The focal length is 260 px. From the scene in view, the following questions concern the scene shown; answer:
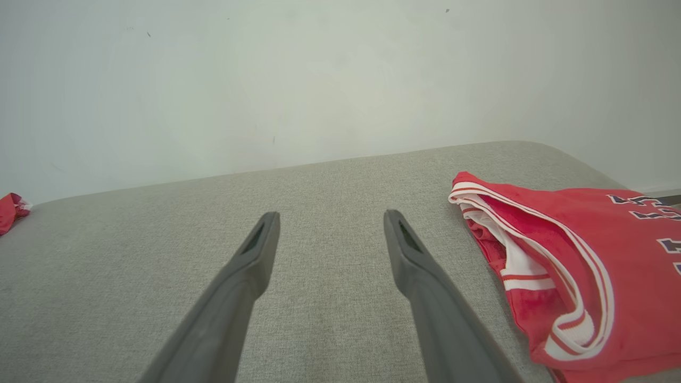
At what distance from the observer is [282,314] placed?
0.202m

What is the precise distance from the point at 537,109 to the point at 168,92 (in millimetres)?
795

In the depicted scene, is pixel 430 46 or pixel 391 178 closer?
pixel 391 178

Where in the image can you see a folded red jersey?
(574, 266)

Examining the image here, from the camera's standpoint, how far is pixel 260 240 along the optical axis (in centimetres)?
9.3

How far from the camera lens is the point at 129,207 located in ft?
1.263

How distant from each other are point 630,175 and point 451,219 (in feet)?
2.422

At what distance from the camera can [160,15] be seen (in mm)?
474

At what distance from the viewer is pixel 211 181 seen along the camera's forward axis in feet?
1.455

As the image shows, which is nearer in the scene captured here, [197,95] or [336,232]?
[336,232]

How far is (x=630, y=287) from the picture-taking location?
0.525 feet

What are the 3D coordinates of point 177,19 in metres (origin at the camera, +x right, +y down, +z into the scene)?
(-0.309, -0.362, 0.478)

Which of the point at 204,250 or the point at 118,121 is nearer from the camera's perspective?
the point at 204,250

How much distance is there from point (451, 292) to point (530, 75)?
64.9cm

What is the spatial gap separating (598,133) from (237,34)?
818mm

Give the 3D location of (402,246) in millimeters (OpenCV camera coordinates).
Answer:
(21, 12, 90)

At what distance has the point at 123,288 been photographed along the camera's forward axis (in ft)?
0.793

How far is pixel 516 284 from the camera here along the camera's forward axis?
0.179 metres
